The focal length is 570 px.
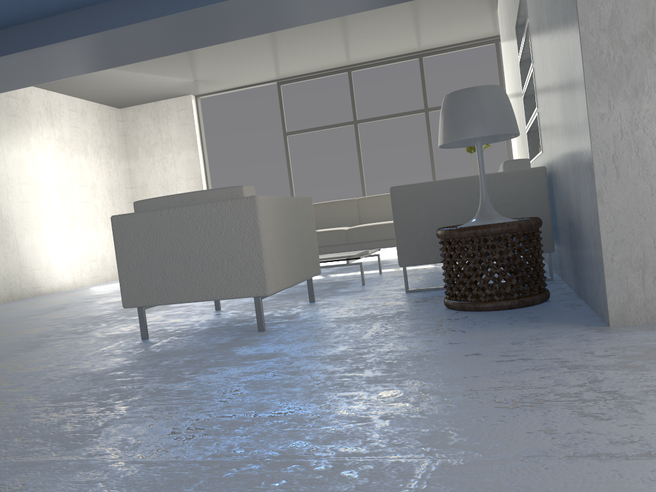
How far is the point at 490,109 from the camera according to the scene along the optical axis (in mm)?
2331

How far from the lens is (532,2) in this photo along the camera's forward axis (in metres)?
2.93

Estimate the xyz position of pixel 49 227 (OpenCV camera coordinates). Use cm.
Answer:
(-337, -23, 686)

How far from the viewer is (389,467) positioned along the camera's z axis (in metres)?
1.00

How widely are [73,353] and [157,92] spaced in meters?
6.03

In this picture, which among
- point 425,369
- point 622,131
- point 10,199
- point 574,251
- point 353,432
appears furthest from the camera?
point 10,199

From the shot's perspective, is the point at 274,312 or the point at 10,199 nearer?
the point at 274,312

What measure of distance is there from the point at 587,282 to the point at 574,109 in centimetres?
65

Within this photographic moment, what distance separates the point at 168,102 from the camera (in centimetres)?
825

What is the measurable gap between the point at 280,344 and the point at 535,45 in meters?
2.07

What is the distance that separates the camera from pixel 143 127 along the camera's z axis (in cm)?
839

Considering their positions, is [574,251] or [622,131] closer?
[622,131]

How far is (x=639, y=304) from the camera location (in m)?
1.79

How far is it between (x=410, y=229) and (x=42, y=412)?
1997 mm

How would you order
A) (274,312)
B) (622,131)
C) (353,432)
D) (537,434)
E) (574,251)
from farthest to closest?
(274,312)
(574,251)
(622,131)
(353,432)
(537,434)

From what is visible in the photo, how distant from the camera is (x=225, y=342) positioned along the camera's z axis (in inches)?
92.3

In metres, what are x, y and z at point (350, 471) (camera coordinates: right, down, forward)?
(0.04, 0.40, 1.00)

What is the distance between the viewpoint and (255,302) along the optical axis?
8.18ft

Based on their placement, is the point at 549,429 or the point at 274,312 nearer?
the point at 549,429

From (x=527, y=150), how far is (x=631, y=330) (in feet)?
9.00

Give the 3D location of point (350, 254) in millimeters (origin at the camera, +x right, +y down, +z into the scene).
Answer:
(160, 63, 4117)

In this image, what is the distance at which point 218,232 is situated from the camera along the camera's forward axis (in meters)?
2.50

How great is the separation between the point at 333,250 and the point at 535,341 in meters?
3.59
